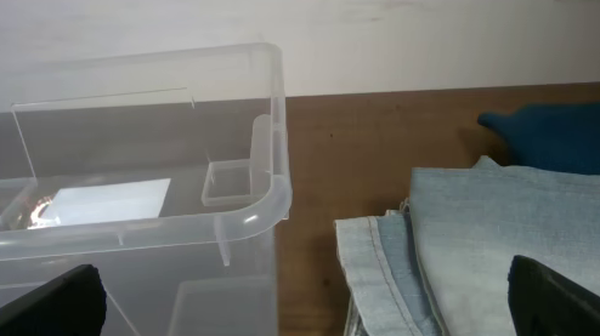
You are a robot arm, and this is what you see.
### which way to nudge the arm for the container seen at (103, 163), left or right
I'm going with left.

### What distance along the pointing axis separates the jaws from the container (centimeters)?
Roughly 33.9 centimetres ahead of the tips.

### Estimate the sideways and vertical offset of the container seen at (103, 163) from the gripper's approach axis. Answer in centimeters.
Move the gripper 22.3 centimetres left and 14.5 centimetres down.

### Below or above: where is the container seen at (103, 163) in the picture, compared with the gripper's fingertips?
In the picture, the container seen at (103, 163) is above the gripper's fingertips.

